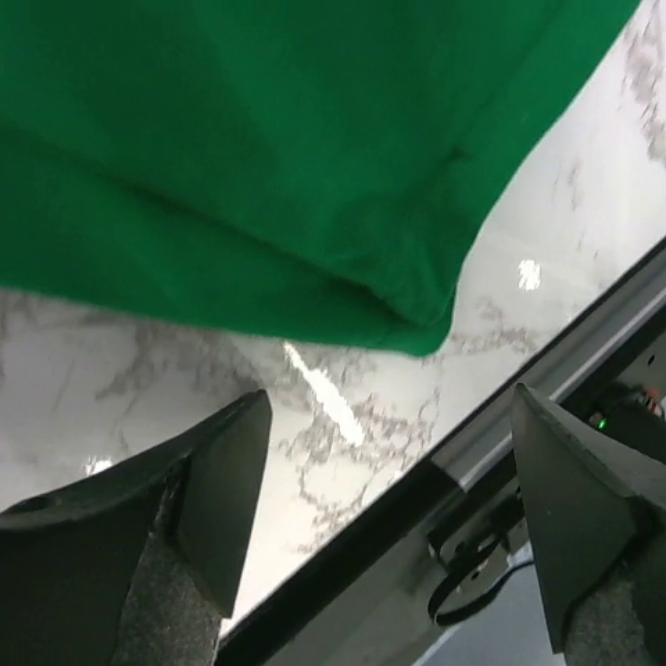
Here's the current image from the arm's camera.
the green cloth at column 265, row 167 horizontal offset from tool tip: Left by 25 millimetres
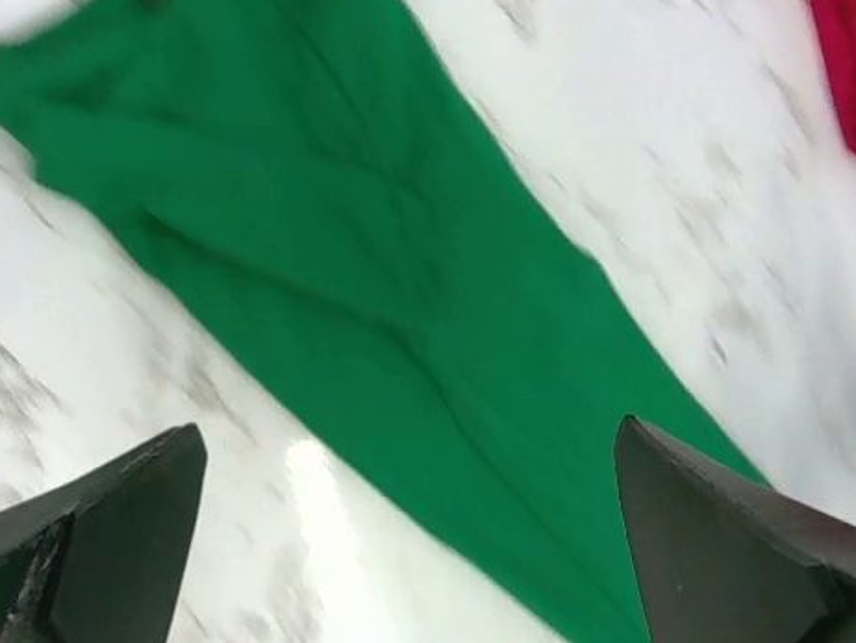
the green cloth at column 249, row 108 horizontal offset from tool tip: Left by 75 millimetres
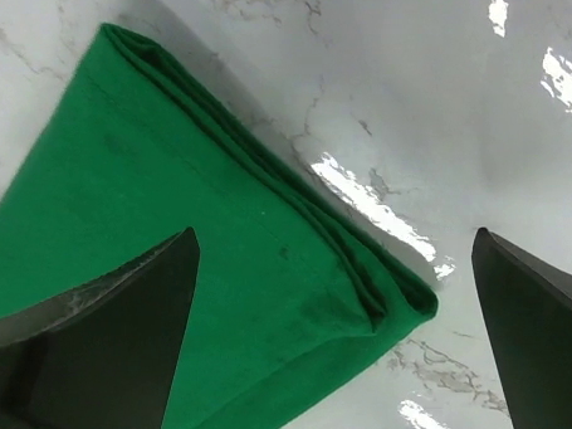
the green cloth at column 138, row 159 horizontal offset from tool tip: Left by 70 millimetres
